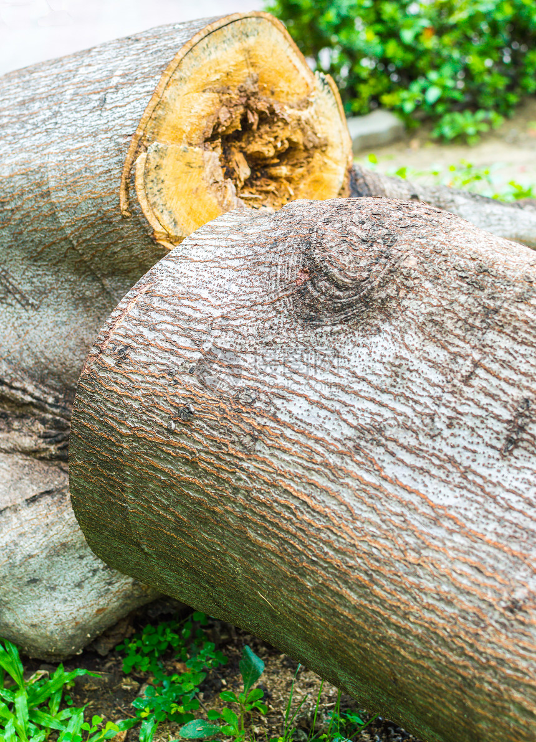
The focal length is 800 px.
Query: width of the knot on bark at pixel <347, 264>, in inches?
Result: about 5.5 in
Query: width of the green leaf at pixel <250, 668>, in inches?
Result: about 1.3 in
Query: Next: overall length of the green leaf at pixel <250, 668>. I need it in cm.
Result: about 6.3 cm
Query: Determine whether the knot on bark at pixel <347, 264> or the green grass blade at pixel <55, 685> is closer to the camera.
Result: the knot on bark
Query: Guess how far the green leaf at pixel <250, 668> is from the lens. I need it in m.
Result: about 1.111 m
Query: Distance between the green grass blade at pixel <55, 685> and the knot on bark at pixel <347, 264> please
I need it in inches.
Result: about 30.1 in
